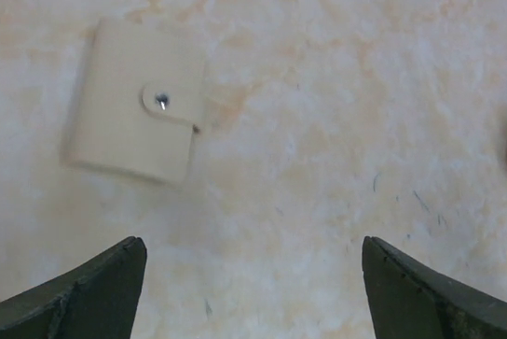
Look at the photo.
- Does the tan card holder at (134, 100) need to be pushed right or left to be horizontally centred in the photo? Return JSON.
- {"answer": "right"}
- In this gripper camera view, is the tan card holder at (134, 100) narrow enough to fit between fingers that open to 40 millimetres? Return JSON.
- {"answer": false}
